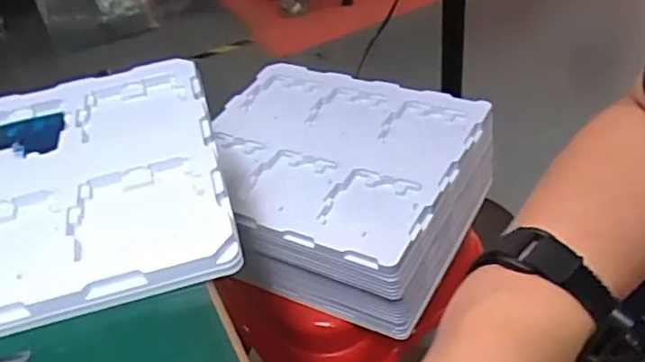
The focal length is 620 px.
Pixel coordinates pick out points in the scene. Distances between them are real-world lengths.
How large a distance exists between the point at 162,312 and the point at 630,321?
26.0 centimetres

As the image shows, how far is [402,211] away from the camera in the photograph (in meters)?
0.631

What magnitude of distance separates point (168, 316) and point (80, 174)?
15.1 centimetres

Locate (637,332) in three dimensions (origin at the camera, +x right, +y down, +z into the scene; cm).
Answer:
(11.5, 5.5, 22.4)

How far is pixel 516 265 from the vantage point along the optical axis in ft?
0.809

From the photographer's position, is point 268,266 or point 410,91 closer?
point 268,266

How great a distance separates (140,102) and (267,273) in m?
0.245

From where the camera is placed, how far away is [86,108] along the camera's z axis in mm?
544

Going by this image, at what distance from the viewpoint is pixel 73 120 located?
0.529 meters

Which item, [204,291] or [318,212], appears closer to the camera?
[204,291]

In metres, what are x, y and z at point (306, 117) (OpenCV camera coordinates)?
(-0.020, -0.080, 0.776)

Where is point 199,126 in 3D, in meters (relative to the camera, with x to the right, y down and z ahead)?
(-0.100, -0.044, 0.499)

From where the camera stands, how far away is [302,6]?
7.859 ft

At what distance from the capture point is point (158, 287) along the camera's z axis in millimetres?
377

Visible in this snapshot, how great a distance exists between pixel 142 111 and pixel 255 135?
227mm

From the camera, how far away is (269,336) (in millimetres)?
723

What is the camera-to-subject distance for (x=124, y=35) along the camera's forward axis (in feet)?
7.491

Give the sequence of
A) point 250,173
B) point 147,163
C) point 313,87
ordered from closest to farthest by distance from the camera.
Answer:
point 147,163 < point 250,173 < point 313,87

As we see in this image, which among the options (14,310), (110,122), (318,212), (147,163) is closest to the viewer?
(14,310)

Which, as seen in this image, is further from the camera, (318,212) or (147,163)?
(318,212)

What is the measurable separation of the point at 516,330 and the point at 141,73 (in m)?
0.454

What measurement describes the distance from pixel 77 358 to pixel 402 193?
1.272 feet

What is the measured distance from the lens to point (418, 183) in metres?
0.652
